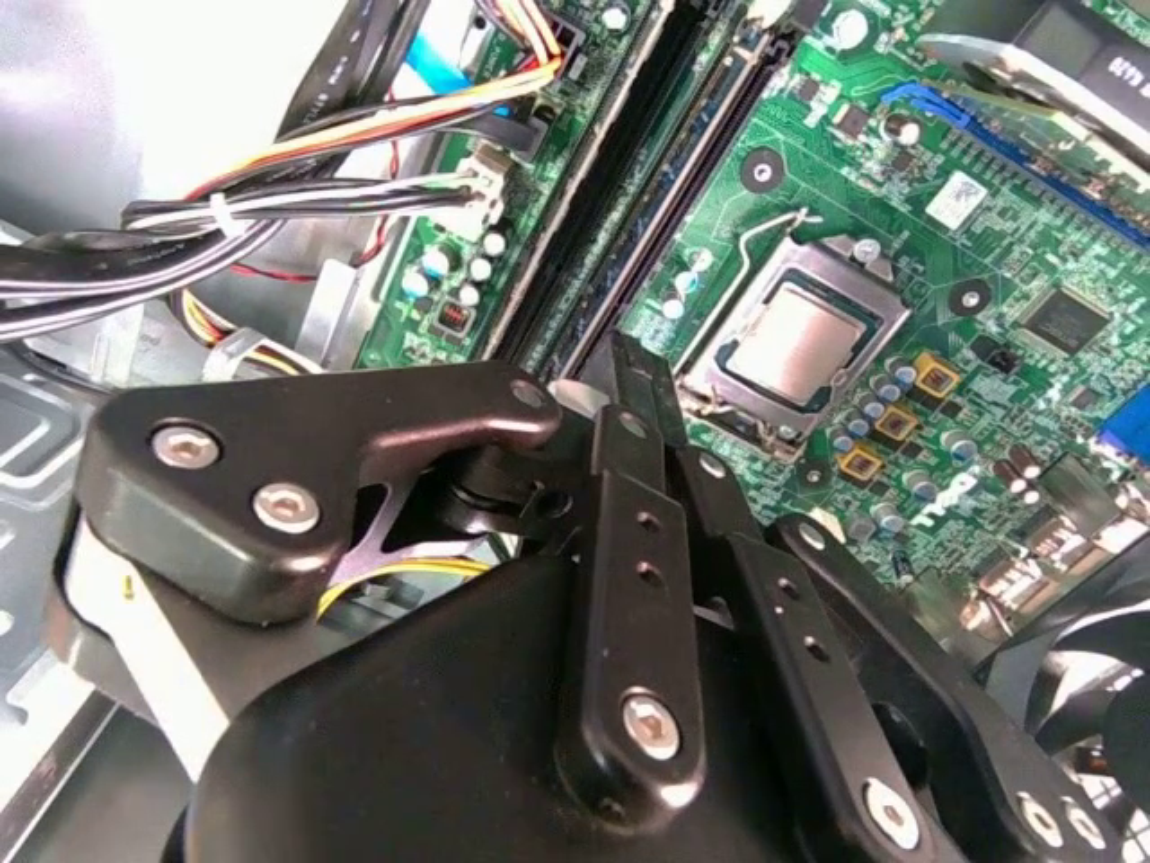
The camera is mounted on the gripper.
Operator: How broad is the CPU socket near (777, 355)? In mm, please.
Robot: about 66 mm
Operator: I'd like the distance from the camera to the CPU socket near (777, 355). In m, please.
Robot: about 0.219 m
